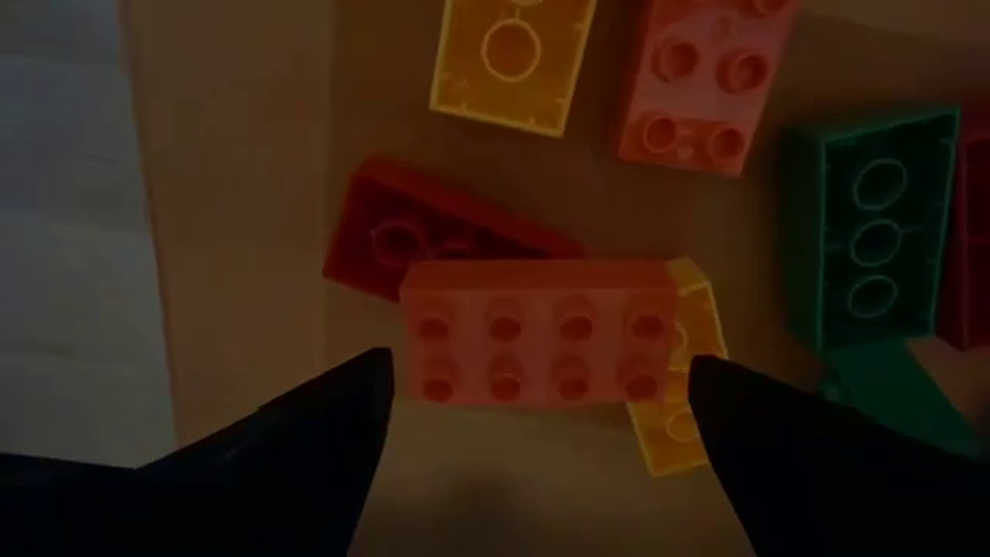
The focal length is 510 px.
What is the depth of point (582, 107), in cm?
13.8
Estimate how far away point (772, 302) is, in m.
0.162
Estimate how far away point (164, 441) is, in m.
0.191
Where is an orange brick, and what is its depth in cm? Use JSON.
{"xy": [542, 333], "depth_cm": 11.7}
